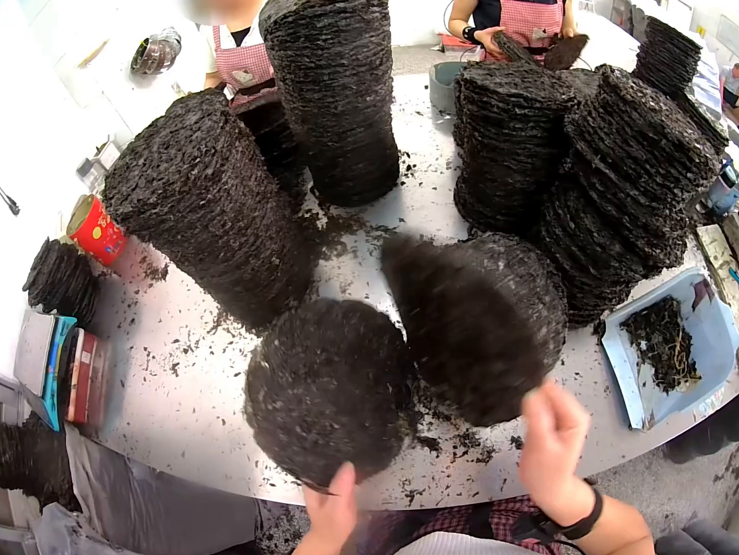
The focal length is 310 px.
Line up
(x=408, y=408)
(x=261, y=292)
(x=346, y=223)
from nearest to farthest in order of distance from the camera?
1. (x=408, y=408)
2. (x=261, y=292)
3. (x=346, y=223)

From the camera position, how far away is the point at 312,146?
53.2 cm

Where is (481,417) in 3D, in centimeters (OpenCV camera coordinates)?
(10.4, 13.1, 25.7)

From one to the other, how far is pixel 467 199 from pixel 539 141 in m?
0.211

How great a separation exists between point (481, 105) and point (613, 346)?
1.544 ft

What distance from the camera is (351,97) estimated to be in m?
0.416

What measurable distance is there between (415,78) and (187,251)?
919 millimetres

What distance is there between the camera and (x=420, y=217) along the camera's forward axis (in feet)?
2.052

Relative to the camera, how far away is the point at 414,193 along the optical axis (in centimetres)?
65.7

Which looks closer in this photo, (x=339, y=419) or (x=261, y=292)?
(x=339, y=419)

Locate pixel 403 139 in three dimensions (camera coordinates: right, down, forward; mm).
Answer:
(87, -352, 740)

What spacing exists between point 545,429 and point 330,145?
0.518m

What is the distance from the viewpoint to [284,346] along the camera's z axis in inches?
11.04

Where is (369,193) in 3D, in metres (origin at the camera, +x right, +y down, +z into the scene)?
(0.000, -0.175, 0.637)

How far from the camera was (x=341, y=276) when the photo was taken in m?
0.588

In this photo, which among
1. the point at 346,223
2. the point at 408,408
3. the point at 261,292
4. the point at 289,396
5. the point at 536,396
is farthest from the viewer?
the point at 346,223

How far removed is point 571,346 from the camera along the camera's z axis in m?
0.457

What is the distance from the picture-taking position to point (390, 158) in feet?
2.011

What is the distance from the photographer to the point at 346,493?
23.8cm

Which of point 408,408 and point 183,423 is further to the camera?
point 183,423

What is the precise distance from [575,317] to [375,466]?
1.355 ft

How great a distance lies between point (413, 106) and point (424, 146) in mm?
193

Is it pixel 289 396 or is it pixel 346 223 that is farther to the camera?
pixel 346 223
